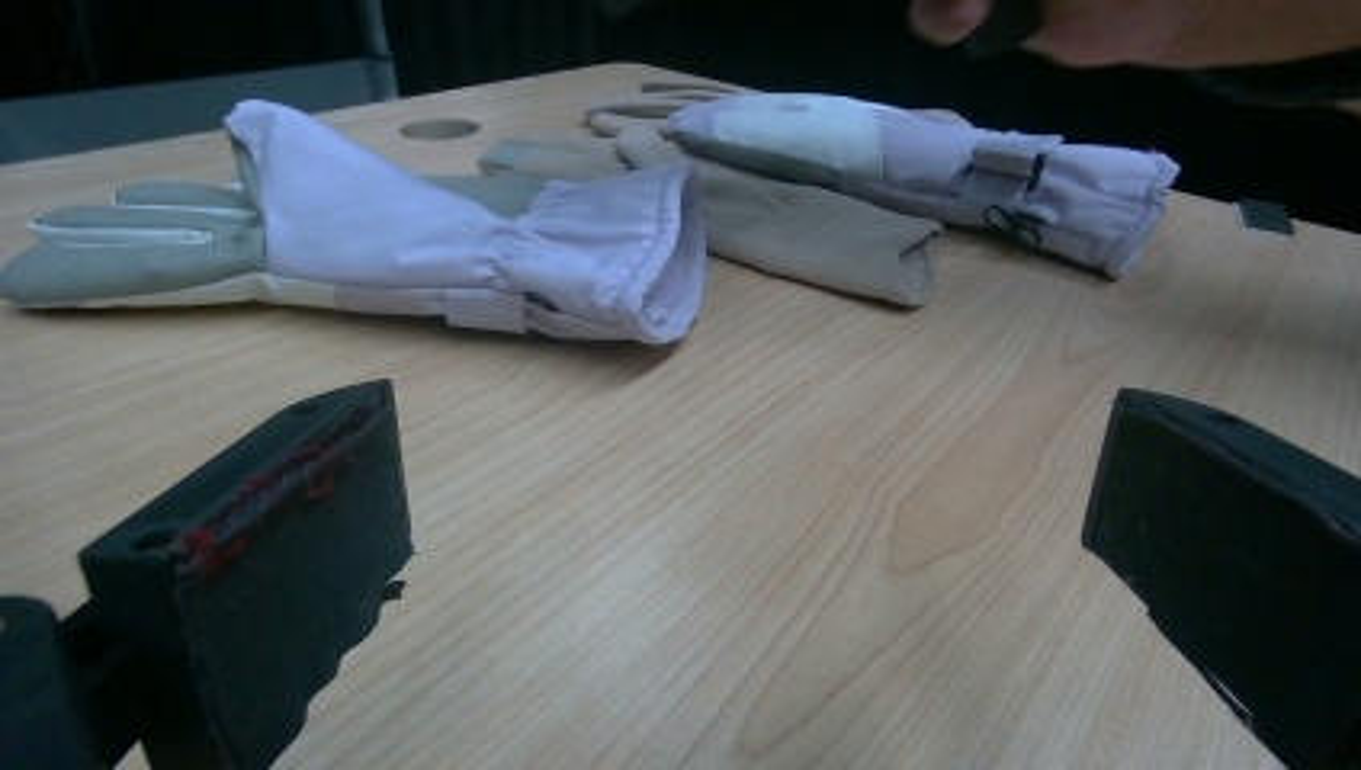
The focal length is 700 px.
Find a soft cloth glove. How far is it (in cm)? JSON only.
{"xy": [348, 235], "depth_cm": 23.2}
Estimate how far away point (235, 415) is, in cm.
20.3
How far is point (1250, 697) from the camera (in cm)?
6.7
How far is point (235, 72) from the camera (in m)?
0.85
